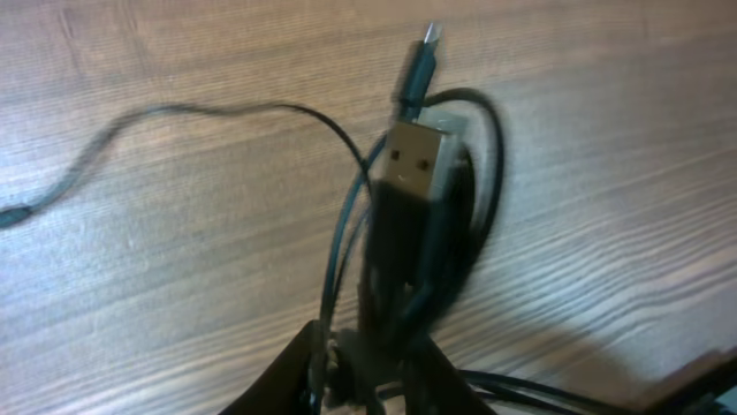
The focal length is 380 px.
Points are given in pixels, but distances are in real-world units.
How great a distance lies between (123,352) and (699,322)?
532mm

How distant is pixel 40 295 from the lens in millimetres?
226

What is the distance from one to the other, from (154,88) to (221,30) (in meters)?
0.059

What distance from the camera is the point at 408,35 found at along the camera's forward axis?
292mm

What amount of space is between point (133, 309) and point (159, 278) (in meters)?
0.025

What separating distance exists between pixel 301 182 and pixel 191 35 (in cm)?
12.2

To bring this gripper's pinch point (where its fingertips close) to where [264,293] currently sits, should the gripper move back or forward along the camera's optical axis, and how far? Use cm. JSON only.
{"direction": "forward", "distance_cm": 16.9}

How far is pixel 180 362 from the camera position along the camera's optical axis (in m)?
0.249

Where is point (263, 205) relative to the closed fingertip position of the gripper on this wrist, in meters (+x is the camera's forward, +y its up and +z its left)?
(0.167, 0.036, 0.074)

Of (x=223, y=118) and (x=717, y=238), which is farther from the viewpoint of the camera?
(x=717, y=238)

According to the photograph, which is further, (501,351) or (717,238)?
(717,238)

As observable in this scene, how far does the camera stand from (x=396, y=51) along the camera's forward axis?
11.39 inches

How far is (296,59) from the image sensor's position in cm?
26.8

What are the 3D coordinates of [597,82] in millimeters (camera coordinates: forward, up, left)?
(346, 118, -213)

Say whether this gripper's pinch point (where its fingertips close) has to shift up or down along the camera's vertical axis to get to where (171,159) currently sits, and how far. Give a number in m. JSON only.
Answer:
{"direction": "up", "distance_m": 0.066}

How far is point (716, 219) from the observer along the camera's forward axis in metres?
0.396

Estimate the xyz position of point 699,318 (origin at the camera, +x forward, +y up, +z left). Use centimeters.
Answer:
(39.2, -11.7, -35.0)

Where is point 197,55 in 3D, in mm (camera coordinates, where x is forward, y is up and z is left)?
(249, 102, 115)

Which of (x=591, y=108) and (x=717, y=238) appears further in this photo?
(x=717, y=238)

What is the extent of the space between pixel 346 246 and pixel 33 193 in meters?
0.198

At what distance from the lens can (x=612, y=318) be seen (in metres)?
0.357

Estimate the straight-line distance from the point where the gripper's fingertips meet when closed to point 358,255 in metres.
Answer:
0.189

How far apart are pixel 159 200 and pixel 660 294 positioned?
1.514 feet

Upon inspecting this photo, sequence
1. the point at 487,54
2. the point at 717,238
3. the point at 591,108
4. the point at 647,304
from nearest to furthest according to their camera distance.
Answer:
the point at 487,54, the point at 591,108, the point at 647,304, the point at 717,238

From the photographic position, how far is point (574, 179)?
1.117ft

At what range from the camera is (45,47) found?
0.225 m

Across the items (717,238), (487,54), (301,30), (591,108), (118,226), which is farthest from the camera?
(717,238)
